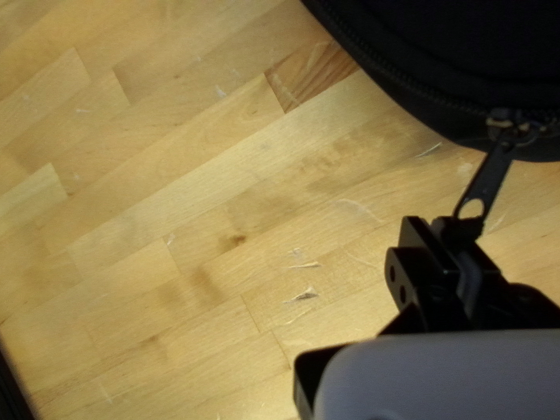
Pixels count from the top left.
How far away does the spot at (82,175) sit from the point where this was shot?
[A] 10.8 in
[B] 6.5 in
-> A
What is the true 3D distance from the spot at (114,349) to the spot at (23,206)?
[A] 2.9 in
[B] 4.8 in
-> B
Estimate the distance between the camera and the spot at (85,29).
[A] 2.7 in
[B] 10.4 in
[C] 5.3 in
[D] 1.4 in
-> B
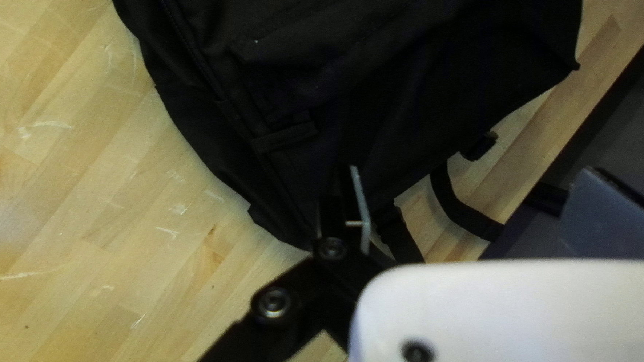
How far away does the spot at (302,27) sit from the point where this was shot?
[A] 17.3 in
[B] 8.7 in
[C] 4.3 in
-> B
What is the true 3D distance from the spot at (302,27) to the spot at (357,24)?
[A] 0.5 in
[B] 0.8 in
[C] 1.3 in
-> C
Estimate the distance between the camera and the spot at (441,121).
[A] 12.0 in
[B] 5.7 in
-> A
